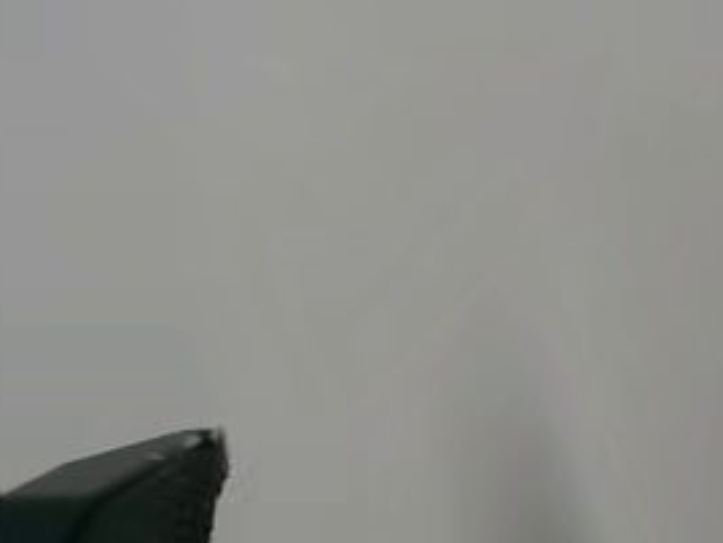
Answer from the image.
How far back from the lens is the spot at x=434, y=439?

The spot at x=434, y=439 sits about 18.5 cm away.

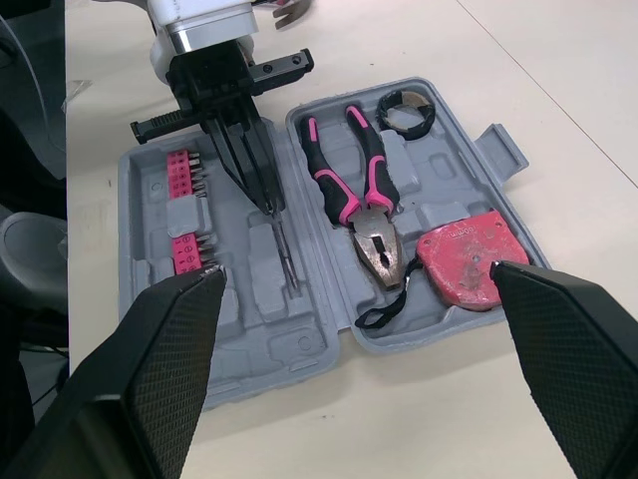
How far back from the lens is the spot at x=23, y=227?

The spot at x=23, y=227 sits about 34.9 cm away.

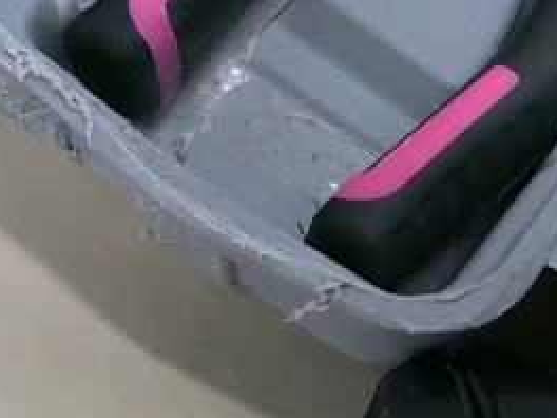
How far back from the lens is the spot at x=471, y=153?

The spot at x=471, y=153 sits about 9.1 cm away.

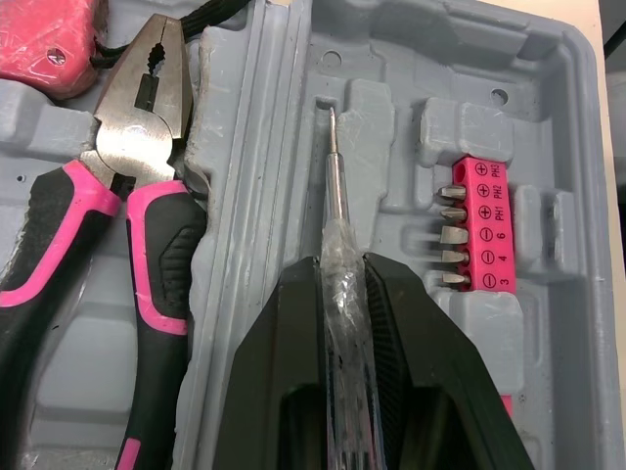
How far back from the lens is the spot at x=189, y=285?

The spot at x=189, y=285 sits about 11.1 cm away.

